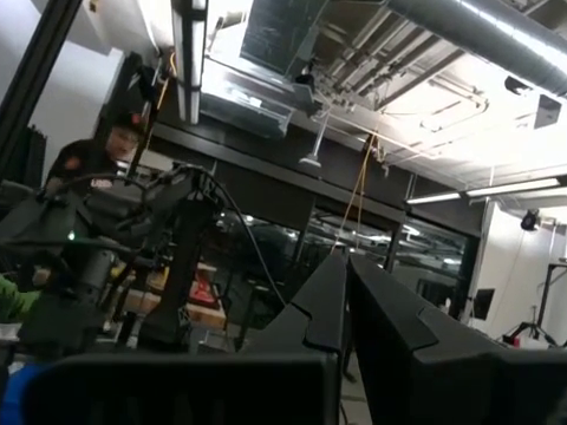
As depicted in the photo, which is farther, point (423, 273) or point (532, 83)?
point (423, 273)

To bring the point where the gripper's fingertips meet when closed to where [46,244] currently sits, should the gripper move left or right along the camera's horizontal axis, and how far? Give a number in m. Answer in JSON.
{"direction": "left", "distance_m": 0.236}

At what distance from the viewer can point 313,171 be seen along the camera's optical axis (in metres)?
4.344

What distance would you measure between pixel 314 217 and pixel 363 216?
1.831 ft

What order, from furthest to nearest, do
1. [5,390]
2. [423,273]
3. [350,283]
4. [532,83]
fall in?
[423,273], [532,83], [5,390], [350,283]

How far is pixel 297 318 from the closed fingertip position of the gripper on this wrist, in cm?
4.2

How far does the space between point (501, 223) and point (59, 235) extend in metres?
4.355

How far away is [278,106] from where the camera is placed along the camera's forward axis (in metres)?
4.036

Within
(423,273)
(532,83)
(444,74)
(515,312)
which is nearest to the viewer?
(532,83)

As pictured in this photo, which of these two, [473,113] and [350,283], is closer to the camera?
[350,283]

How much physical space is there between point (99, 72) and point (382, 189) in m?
3.144

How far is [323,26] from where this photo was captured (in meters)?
3.005

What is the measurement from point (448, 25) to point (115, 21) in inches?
114.65

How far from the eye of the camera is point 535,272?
12.049ft

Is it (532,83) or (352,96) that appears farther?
(352,96)

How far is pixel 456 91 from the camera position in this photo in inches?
122.53

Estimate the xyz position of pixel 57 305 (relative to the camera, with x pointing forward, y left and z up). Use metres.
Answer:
(0.397, 0.221, -0.091)

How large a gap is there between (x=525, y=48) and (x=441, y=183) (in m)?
2.494

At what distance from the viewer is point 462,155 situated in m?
3.805

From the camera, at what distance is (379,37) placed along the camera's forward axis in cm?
290.5

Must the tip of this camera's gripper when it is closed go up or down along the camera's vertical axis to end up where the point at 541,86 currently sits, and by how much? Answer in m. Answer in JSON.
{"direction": "up", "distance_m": 0.832}

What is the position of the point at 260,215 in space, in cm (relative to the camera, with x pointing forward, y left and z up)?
(419.4, 23.4, -3.1)

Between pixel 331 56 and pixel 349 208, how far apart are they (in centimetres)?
168.2

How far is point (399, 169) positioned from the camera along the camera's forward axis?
4.448 m

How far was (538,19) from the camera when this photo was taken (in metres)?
2.262

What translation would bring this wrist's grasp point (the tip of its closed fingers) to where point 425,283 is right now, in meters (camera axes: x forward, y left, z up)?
(4.105, -1.591, -0.788)

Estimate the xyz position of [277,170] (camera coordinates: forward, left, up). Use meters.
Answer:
(4.313, 0.059, 0.467)
